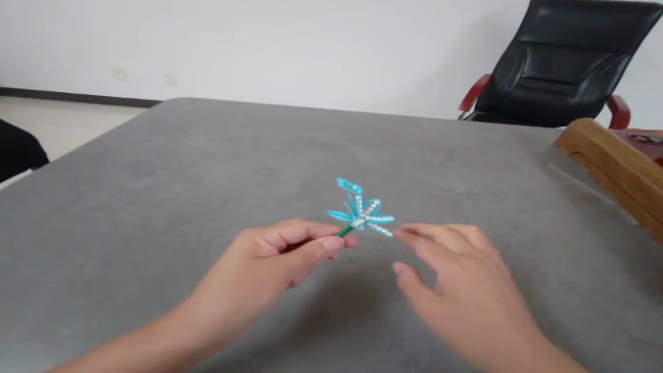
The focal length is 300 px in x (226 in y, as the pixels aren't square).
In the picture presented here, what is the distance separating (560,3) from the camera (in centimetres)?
109.4

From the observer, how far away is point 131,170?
0.521 meters

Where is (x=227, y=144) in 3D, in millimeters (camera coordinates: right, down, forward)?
(-198, -108, 584)

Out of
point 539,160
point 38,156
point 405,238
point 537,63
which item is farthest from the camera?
point 537,63

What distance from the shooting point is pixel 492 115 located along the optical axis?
1.612 m

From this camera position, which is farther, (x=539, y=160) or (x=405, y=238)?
(x=539, y=160)

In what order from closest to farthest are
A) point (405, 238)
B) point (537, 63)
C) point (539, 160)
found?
point (405, 238), point (539, 160), point (537, 63)

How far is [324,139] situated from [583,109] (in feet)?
4.915

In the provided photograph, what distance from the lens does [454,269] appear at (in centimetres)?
21.6

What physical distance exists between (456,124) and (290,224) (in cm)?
60.1

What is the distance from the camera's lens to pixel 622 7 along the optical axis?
102.4cm

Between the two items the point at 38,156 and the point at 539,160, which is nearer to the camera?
the point at 539,160

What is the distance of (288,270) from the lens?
217 millimetres

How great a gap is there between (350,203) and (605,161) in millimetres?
534

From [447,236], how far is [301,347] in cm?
18.4

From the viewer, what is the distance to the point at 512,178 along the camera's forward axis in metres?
0.505

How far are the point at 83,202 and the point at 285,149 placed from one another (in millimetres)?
312

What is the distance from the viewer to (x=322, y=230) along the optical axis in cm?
24.4

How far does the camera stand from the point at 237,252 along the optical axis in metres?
0.219

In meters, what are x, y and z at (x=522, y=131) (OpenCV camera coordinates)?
(0.451, -0.169, 0.651)

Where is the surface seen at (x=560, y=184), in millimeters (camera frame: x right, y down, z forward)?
(404, -3, 494)

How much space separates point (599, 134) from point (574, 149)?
0.060 metres
